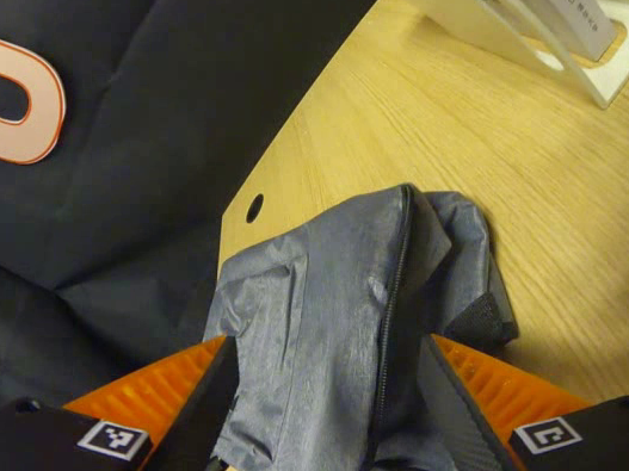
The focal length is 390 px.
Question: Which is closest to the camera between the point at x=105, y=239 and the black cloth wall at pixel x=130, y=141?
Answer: black cloth wall at pixel x=130, y=141

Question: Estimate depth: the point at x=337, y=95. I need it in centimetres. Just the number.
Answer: 54.3

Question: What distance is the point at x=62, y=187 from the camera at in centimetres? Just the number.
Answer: 68.1

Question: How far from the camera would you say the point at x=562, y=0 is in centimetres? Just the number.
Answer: 15.3

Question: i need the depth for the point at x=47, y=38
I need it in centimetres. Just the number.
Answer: 45.2

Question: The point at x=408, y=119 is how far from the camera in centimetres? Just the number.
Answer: 38.1

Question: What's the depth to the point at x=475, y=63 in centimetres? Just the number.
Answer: 30.9

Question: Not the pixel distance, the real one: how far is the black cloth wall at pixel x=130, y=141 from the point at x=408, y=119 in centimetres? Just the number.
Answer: 52.9

